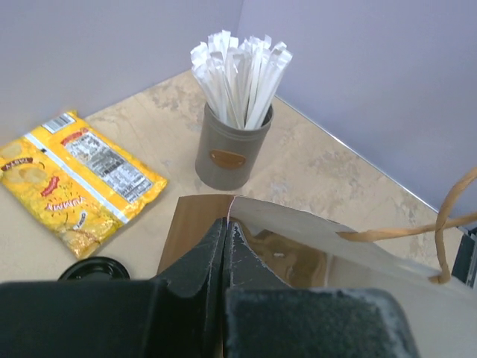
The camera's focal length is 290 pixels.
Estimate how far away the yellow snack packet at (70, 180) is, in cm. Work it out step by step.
Physical span ≈ 16.2 cm
Endpoints: (35, 217), (109, 140)
Span in the image = √((109 - 35)² + (217 - 140)²) = 107 px
Distance from the camera = focal length × physical span / span in the image = 290 × 16.2 / 107 = 43.9 cm
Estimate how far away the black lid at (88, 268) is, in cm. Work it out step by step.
Physical span ≈ 7.0 cm
Endpoints: (68, 268), (125, 268)
Span in the image = 125 - 68 = 57 px
Distance from the camera = focal length × physical span / span in the image = 290 × 7.0 / 57 = 35.6 cm
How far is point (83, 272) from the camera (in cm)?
38.2
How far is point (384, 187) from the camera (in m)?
0.63
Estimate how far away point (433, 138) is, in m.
0.59
